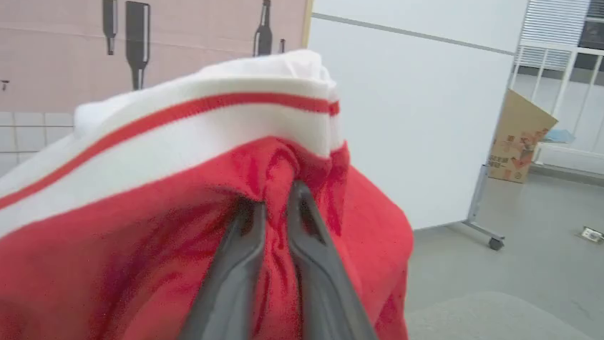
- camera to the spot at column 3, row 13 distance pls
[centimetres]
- Roughly 52.1 centimetres from the viewpoint.
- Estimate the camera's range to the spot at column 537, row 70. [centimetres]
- It's about 322.4 centimetres away.
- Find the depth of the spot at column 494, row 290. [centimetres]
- The camera is 141.1 centimetres from the spot at column 494, row 290.
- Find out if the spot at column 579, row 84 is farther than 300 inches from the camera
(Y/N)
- N
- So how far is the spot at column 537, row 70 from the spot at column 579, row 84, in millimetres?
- 341 millimetres
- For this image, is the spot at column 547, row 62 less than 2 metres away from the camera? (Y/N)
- N
